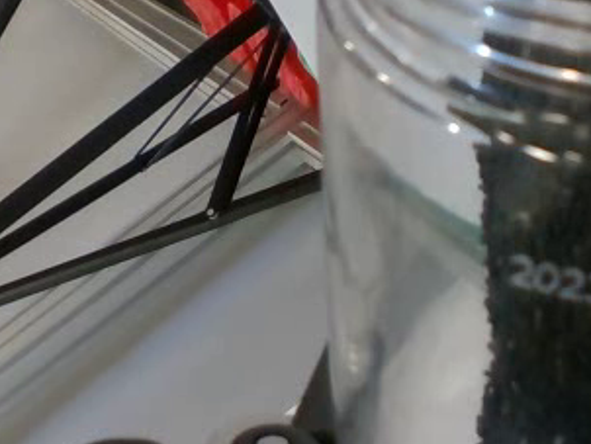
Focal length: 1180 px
farther one between the surface at x=155, y=382 and the surface at x=157, y=45 ... surface at x=157, y=45
lens-to-surface at x=139, y=186 distance (m) ... 1.3
the surface at x=22, y=96 z-depth (m) ... 1.8
the surface at x=186, y=313 distance to camera (m) ... 1.2
